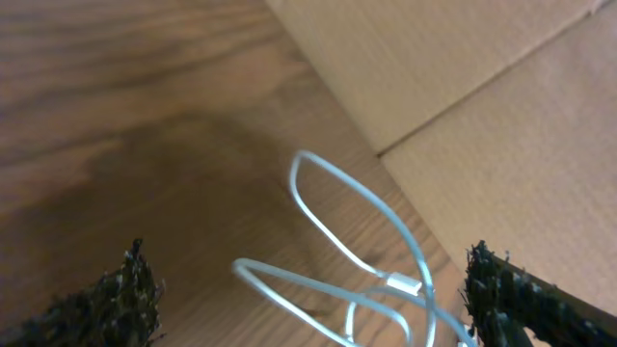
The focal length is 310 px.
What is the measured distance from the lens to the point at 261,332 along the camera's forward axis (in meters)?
0.15

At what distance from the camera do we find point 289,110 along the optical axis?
233 millimetres

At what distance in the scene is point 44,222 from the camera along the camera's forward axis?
13.1cm

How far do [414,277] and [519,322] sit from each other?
0.530ft

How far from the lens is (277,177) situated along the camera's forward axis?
200 millimetres

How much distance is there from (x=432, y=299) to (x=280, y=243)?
120mm

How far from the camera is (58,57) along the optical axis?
6.53 inches

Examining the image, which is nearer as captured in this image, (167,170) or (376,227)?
(167,170)

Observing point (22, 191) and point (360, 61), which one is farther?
point (360, 61)

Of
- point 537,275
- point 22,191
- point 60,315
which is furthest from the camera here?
point 537,275

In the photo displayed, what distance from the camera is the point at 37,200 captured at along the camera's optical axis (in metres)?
0.13

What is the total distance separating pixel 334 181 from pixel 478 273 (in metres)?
0.14

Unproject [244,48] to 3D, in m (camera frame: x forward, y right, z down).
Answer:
(0.239, -0.047, -0.095)

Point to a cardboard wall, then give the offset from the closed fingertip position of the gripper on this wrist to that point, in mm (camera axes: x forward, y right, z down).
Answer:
(482, 87), offset (87, 104, -85)

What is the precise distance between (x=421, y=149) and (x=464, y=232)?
6.9 cm

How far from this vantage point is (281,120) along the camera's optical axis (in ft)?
0.74

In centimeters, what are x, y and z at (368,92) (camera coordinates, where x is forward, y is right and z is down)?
(23.1, 4.7, -5.9)

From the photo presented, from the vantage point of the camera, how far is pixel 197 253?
6.11 inches
